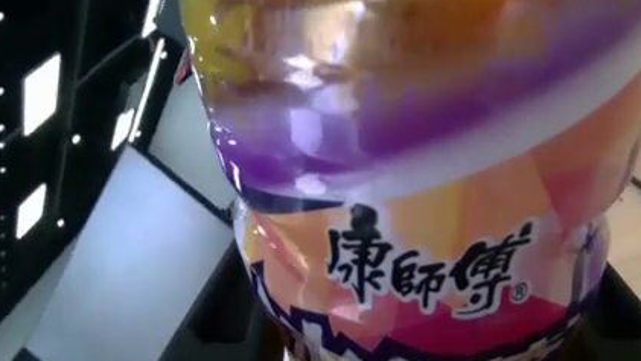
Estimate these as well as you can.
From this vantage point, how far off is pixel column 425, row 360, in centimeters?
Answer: 6.9 cm
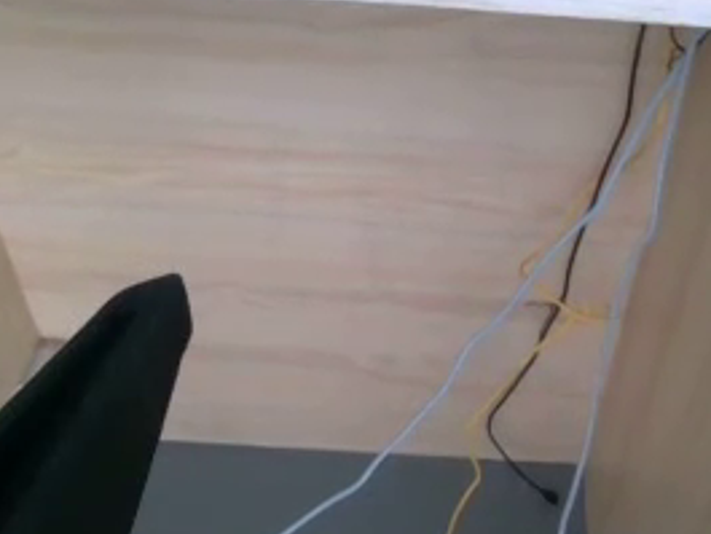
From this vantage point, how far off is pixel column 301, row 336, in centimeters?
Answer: 116.2 cm
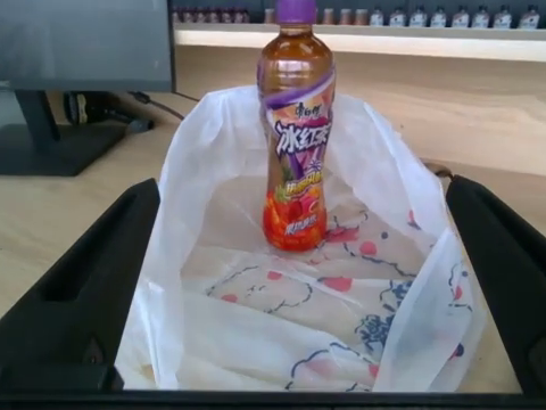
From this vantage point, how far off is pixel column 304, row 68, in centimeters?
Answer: 28.8 cm
